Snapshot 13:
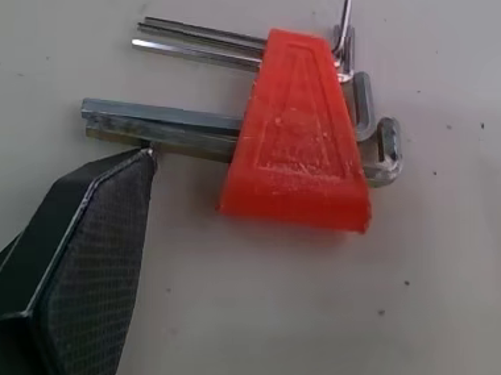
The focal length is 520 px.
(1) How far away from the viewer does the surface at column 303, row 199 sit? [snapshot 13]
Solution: About 9.6 cm
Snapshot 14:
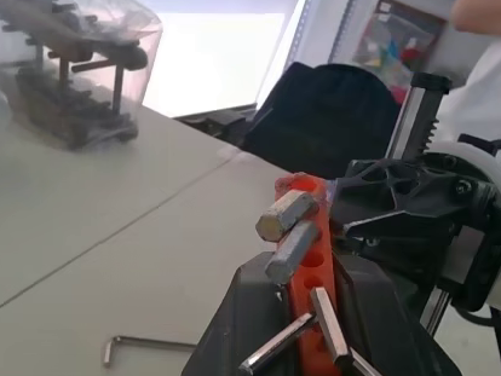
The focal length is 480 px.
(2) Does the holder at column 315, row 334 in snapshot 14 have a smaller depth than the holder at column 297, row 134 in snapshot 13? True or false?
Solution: True
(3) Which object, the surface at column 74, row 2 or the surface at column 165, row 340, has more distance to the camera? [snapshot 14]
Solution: The surface at column 74, row 2
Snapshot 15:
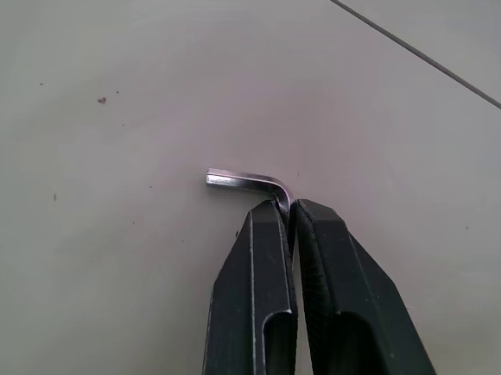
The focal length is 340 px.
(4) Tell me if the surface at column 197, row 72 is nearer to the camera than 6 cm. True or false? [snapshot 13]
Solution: False
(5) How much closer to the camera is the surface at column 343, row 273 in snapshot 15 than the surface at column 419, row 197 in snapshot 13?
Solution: 4.3 cm
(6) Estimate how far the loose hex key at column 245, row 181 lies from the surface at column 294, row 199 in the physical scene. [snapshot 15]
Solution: About 1.5 cm
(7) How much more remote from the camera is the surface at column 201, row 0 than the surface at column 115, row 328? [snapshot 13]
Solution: About 4.1 cm
